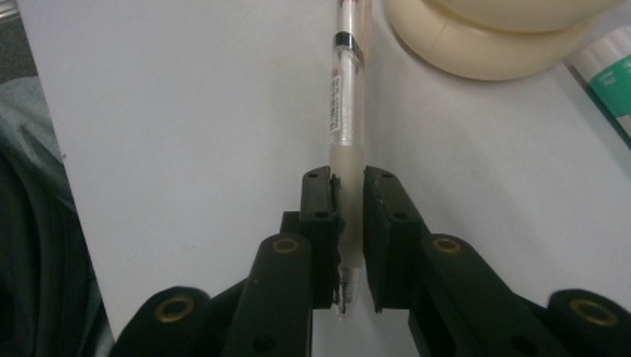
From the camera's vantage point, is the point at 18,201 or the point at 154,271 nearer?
the point at 154,271

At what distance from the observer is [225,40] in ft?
0.575

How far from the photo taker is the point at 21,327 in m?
0.187

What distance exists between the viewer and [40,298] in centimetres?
19.3

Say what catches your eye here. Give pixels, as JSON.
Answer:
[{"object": "clear pen", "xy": [350, 112]}]

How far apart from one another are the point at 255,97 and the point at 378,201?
10.5cm

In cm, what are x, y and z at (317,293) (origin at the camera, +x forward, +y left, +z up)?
(8.2, -0.1, -2.9)

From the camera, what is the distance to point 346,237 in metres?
0.092

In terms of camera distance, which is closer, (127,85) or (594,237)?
(594,237)

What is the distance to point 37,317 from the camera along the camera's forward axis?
19.0cm

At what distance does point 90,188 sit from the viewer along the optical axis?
15.0cm

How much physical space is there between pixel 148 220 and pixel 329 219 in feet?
0.338

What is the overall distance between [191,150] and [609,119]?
0.671 feet

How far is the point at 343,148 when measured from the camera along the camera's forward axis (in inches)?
3.72

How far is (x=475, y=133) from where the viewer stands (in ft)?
0.513

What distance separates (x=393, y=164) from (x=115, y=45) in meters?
0.162

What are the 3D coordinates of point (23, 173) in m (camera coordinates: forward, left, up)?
(0.225, 0.204, 0.003)
